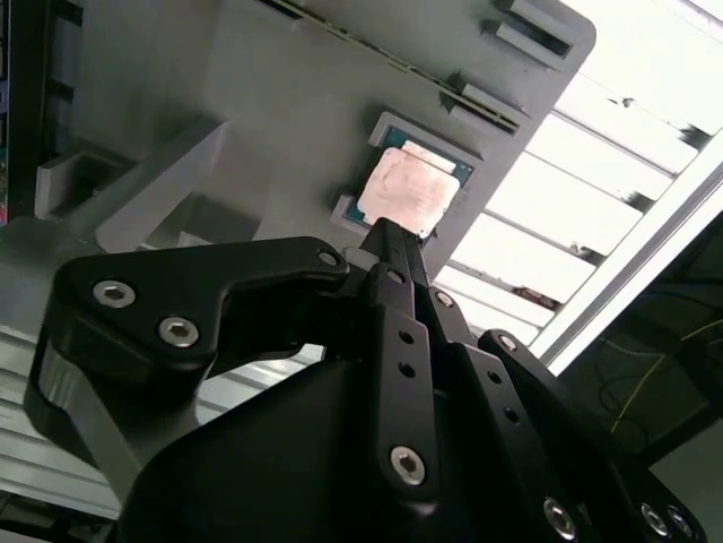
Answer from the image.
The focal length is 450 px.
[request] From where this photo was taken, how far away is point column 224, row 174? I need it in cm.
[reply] Roughly 24.3 centimetres.
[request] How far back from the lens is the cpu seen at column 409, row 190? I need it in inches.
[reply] Roughly 9.0 inches.
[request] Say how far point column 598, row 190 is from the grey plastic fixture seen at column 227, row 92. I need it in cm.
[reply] Roughly 20.4 centimetres.
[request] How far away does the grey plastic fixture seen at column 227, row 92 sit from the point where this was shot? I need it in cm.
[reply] Roughly 22.0 centimetres.
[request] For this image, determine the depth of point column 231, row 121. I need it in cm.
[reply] Roughly 22.7 centimetres.
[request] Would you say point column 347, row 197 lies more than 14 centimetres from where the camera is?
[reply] Yes.
